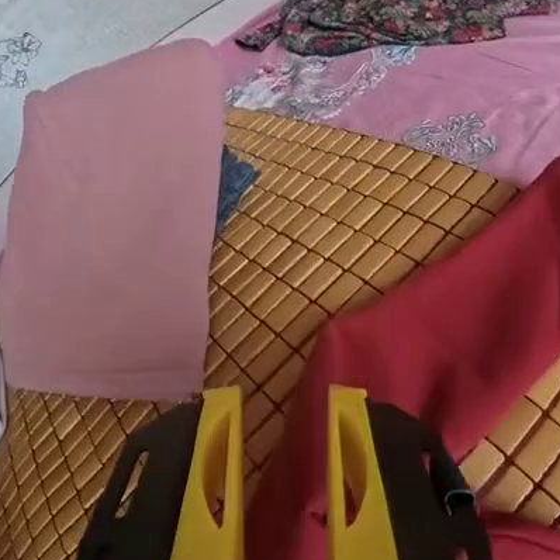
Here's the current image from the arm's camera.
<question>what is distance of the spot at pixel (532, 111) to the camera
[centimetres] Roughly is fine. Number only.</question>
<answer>40</answer>
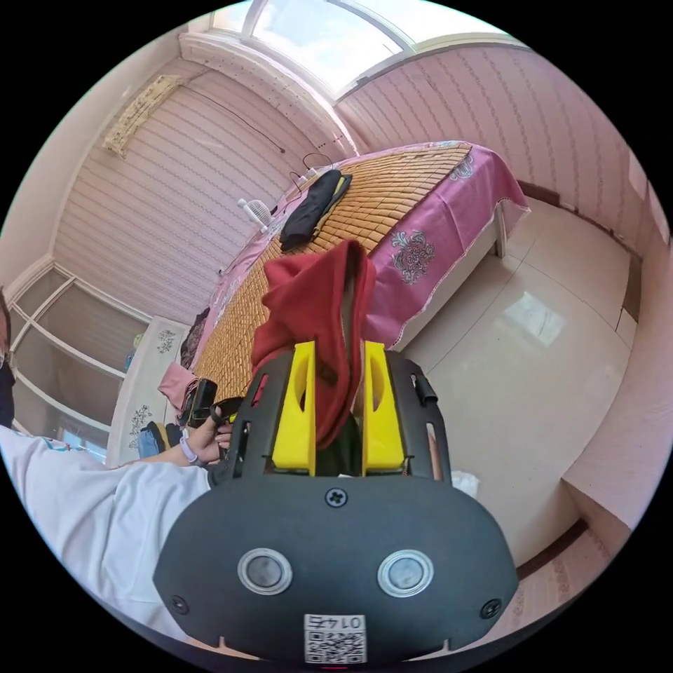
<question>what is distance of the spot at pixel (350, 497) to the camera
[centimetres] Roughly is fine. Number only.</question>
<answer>4</answer>
